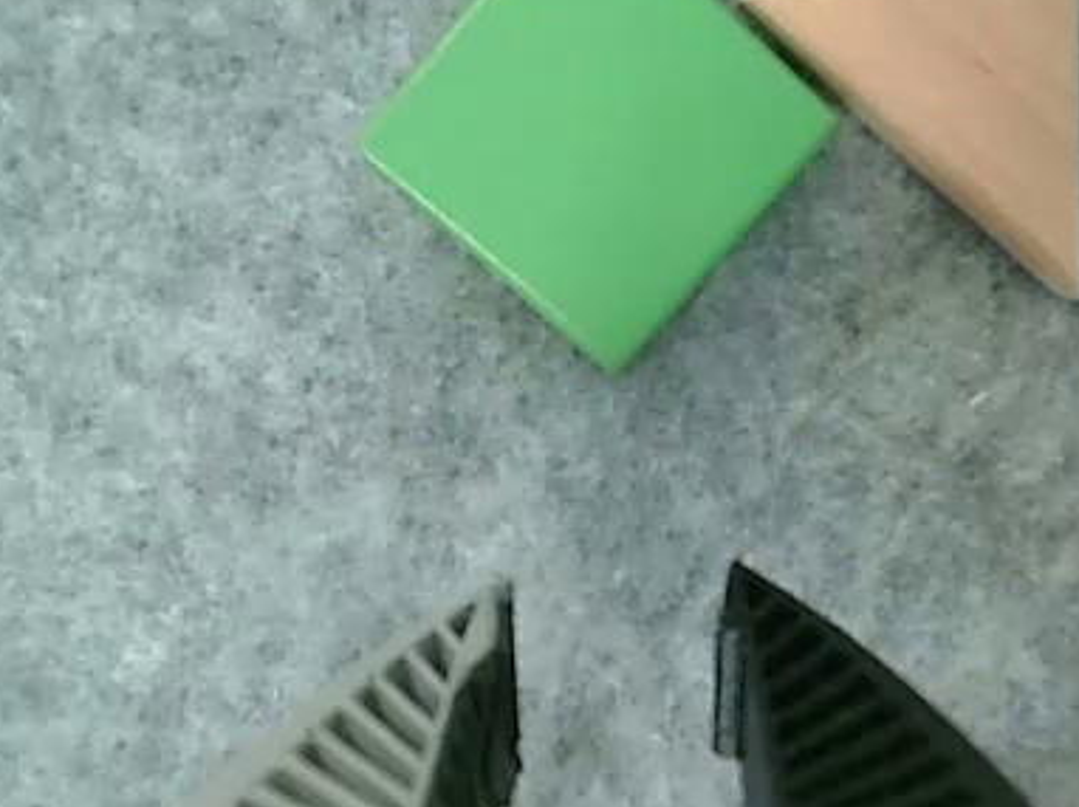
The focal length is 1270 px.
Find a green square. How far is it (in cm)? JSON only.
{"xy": [597, 131], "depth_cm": 12.7}
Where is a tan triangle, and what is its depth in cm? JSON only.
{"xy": [956, 63], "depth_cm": 13.0}
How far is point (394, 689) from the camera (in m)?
0.11
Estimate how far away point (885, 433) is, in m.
0.14
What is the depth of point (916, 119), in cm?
13.1
